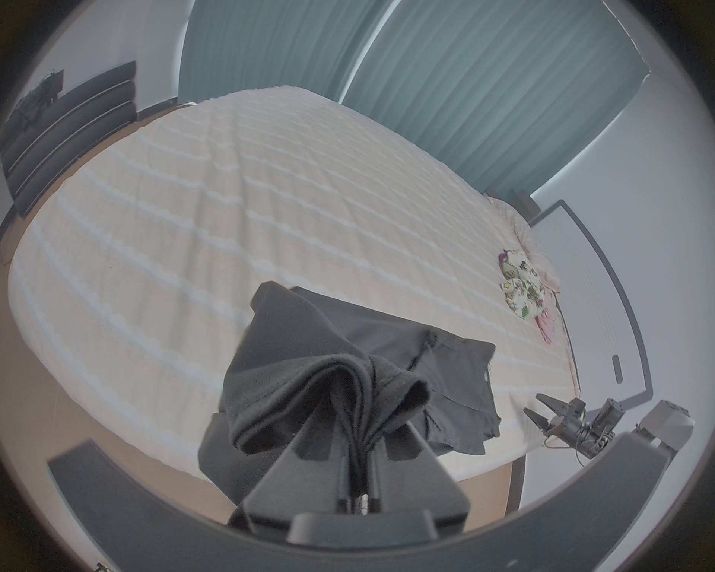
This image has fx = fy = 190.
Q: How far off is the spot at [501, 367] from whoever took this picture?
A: 365mm.
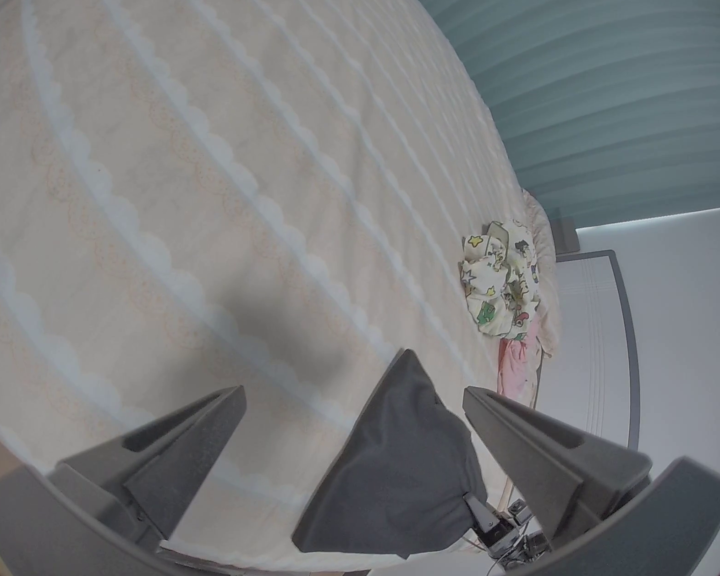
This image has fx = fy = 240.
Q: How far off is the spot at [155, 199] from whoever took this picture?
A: 105mm.
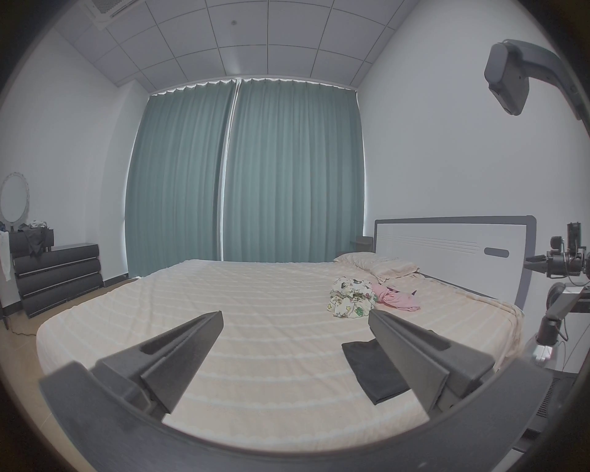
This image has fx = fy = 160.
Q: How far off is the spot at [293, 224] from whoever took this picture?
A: 1900mm.
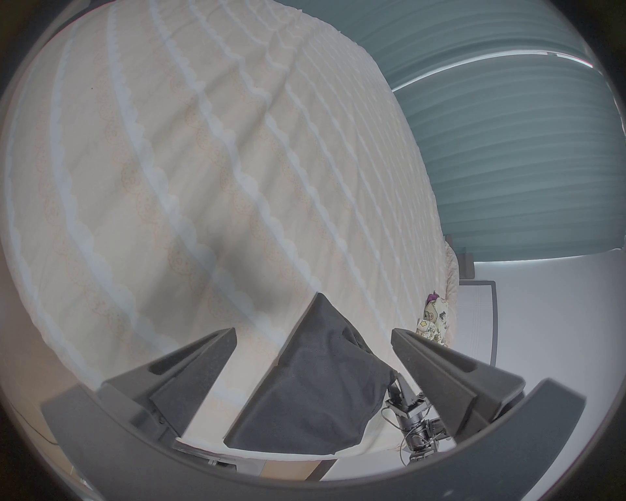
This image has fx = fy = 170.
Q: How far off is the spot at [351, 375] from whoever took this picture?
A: 219mm.
